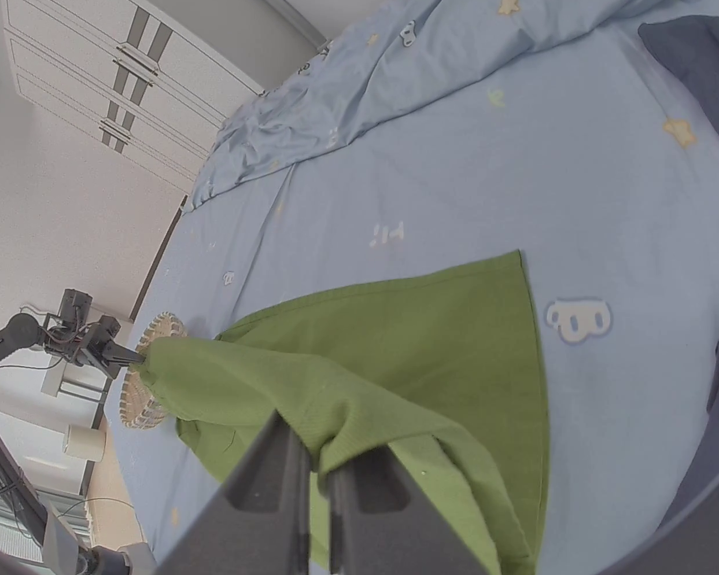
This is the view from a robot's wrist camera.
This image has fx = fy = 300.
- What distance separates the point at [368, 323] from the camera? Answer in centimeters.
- 33.5 cm
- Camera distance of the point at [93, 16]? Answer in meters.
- 0.628 m
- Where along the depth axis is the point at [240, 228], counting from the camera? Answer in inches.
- 26.6 in
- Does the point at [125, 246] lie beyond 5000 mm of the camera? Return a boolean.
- false
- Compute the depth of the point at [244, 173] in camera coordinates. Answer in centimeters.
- 77.1 cm
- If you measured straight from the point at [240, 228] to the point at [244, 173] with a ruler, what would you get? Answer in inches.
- 8.3 in
